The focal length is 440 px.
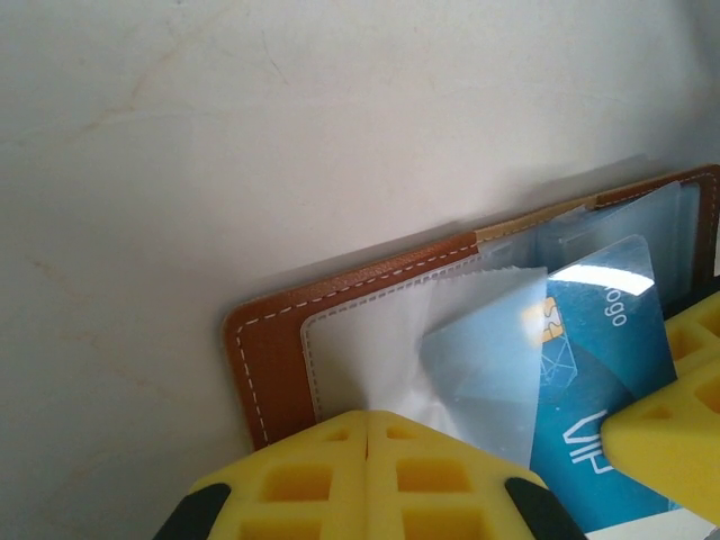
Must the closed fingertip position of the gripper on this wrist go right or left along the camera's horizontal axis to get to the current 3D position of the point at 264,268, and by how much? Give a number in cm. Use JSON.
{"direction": "left", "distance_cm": 1.9}

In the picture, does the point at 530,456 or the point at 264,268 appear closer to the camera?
the point at 264,268

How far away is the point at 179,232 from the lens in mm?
71

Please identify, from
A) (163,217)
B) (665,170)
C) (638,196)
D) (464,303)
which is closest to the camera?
(163,217)

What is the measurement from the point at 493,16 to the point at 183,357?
0.093m

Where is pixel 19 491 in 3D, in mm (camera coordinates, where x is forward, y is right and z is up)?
(67, -52, -34)

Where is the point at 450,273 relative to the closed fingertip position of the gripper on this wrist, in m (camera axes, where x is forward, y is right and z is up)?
(0.004, 0.018, 0.034)

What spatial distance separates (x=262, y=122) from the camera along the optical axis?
0.074 metres

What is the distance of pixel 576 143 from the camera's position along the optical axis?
0.383 feet

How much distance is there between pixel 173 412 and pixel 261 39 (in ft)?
0.213

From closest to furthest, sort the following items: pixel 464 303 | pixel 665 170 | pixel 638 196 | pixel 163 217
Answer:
pixel 163 217, pixel 464 303, pixel 638 196, pixel 665 170

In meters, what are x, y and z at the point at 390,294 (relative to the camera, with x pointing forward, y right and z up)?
(0.091, 0.006, -0.005)

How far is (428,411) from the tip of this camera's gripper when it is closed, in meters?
0.017

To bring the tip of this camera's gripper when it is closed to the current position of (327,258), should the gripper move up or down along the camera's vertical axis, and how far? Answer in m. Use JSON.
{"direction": "up", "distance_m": 0.037}

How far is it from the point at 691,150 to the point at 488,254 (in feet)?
0.330

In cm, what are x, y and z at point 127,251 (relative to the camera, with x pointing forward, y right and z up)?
(6.8, -3.6, 0.3)

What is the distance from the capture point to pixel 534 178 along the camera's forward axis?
0.364 ft

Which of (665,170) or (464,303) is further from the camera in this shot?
(665,170)

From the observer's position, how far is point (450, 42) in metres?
0.090

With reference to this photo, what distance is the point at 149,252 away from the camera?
7.0 centimetres

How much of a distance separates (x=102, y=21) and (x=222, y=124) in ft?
0.066

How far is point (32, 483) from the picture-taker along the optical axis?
2.68 inches

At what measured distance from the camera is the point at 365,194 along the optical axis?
0.087 meters

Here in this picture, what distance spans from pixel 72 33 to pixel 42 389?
5.1cm

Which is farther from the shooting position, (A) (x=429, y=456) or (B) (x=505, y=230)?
(B) (x=505, y=230)

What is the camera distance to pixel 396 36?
0.274ft

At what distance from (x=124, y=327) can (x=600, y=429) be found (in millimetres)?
112
